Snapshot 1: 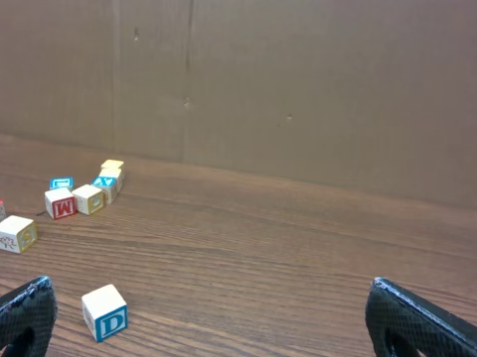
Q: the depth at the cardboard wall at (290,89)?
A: 56.4 centimetres
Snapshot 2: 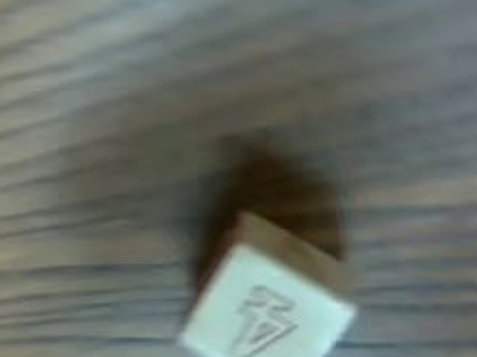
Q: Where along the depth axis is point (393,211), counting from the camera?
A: 19.0 centimetres
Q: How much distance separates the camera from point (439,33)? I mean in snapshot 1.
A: 50.9 centimetres
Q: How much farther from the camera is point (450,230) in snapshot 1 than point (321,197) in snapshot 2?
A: 34.1 centimetres
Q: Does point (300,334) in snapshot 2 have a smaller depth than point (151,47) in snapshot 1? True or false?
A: True
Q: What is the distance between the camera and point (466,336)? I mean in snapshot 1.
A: 6.5 centimetres
